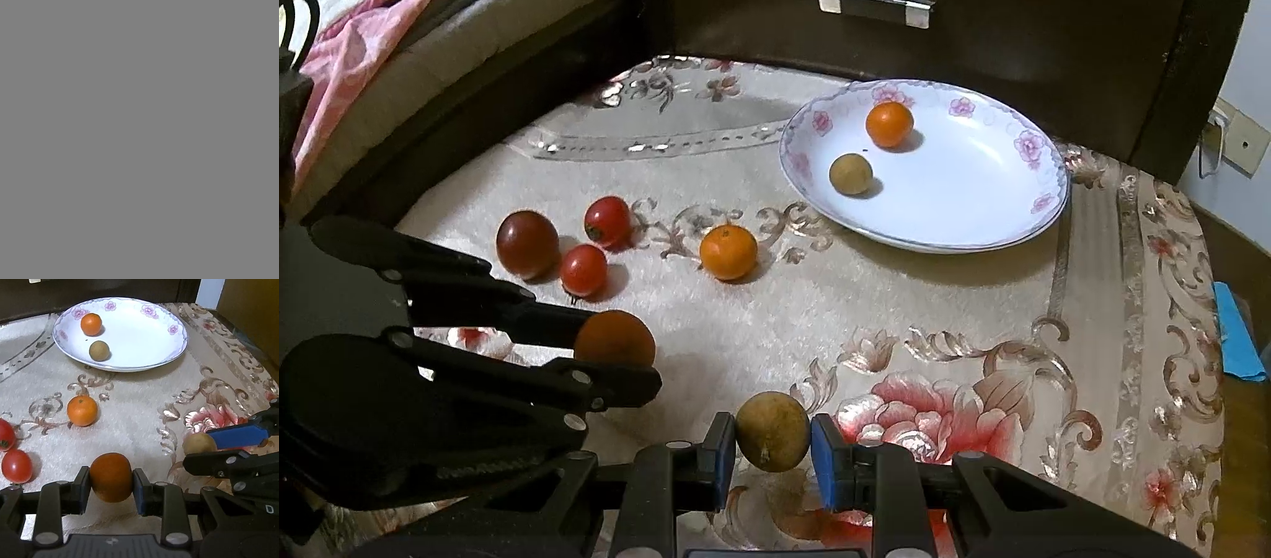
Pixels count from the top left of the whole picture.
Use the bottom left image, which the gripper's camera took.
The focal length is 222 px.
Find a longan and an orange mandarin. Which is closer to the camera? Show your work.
Longan: pixel (98, 351), depth ~ 25.3 cm
Orange mandarin: pixel (111, 476), depth ~ 13.1 cm
Comparison: 13.1 < 25.3
Closer to the camera: orange mandarin
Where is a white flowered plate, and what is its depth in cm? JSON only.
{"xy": [139, 357], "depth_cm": 27.6}
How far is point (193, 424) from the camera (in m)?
0.23
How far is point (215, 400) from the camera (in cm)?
24.6
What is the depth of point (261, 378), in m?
0.27
